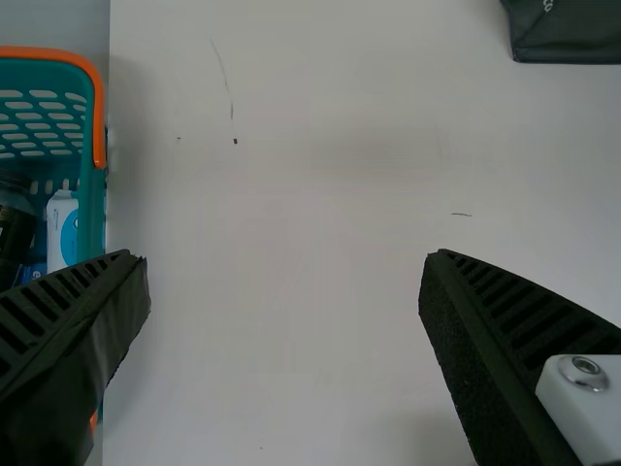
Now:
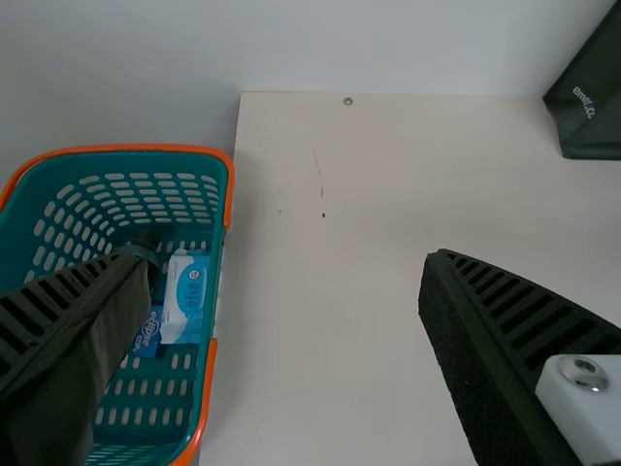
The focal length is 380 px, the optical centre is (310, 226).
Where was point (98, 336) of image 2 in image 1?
on the gripper
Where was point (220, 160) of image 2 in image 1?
[82, 70]
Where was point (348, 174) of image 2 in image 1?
[264, 86]
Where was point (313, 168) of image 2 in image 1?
[219, 79]
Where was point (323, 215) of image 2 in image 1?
[235, 141]
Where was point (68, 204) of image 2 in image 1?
out of view
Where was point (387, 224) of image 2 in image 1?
[314, 149]
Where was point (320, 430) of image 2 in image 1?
[244, 396]
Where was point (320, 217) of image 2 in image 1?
[232, 146]
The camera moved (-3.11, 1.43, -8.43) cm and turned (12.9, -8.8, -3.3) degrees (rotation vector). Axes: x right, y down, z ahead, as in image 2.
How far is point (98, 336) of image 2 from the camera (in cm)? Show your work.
Same point in image 1: it moves with the camera, so can't triangulate
Depth by eye ≈ 8.4 cm
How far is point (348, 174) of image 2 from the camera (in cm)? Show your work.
Same point in image 1: (264, 86)
Lens distortion: small
Corrected for the turn = (264, 86) rotated by (-12.9, 8.8, 3.3) degrees = (329, 177)
Disparity in x = 329 − 348 = -19 px
Pixels from centre = 329 − 310 = 19 px
Depth = (focal length × move right − pixels from centre × move ahead) ÷ disparity = (380 × (-3.11) − 19 × (-8.43)) ÷ (-19) = (-1181.8 − (-160.17)) ÷ (-19) = -1021.63 ÷ (-19) = 53.8 cm
